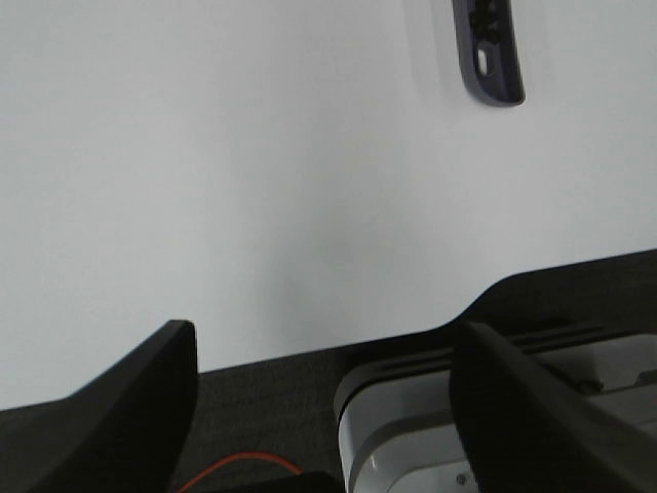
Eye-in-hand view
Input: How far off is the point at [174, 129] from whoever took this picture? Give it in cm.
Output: 31.2 cm, roughly.
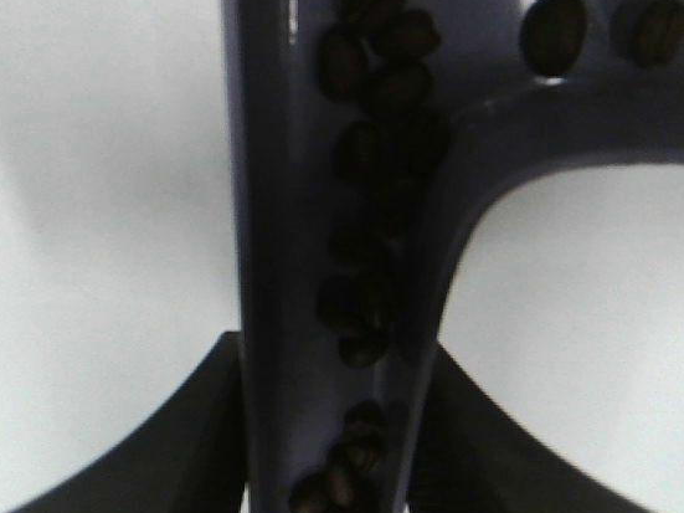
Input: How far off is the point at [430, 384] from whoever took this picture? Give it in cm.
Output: 9.8 cm, roughly.
